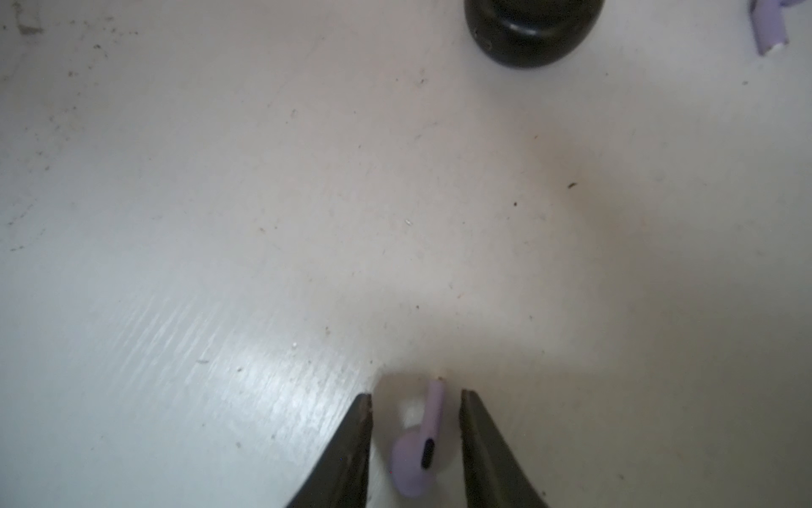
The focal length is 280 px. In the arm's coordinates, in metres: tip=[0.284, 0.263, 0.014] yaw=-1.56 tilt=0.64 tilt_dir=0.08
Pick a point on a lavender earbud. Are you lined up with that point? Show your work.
Lavender earbud: at (412, 450)
Going straight down, the gripper lands at: (414, 403)
Error right in the picture ≈ -0.001 m
Error up in the picture ≈ -0.014 m
Picture right, in the arm's axes = (cos(yaw), sin(yaw)) = (cos(-1.56), sin(-1.56)) = (0.011, -1.000)
Picture up, in the arm's axes = (-sin(yaw), cos(yaw)) = (1.000, 0.011)
Move = error right · picture right + error up · picture up = -0.001 · (0.011, -1.000) + (-0.014) · (1.000, 0.011) = (-0.014, 0.001) m
Goal = tip + move = (0.284, 0.263) + (-0.014, 0.001) = (0.270, 0.264) m
Distance to move = √((-0.014)² + 0.001²) = 0.014 m
Lined up (within 0.02 m)? 0.014 < 0.02, so yes
